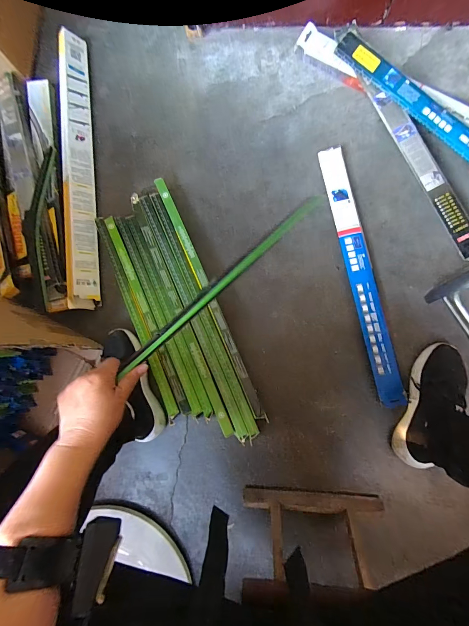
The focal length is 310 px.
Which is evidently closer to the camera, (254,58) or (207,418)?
(207,418)

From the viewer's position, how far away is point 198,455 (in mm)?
663

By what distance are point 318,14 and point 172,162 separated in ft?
1.589

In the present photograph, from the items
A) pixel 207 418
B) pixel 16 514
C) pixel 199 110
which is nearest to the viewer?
pixel 16 514

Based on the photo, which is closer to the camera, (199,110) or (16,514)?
(16,514)

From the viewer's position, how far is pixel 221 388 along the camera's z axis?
2.036 feet

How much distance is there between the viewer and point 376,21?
0.712m

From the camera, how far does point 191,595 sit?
0.343m

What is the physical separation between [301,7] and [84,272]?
31.69 inches

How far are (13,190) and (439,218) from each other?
0.985m

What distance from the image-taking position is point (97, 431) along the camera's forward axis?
0.337m

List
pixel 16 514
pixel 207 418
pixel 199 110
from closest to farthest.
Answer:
pixel 16 514 < pixel 207 418 < pixel 199 110

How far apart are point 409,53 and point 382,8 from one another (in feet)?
0.374

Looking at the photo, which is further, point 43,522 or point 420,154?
point 420,154

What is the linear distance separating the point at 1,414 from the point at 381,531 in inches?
30.94

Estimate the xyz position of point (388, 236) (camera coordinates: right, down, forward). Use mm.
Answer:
(343, -171, 680)

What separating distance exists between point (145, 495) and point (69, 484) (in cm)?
40.9

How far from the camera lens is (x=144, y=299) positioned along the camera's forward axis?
652 millimetres

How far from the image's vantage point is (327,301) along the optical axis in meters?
0.658

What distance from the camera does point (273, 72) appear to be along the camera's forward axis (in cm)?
74.6

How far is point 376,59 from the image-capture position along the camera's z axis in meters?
0.649

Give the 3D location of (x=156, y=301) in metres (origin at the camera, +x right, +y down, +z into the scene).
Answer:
(-0.167, -0.024, 0.652)

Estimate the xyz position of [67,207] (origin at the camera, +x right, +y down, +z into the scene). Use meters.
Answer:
(-0.385, -0.243, 0.702)
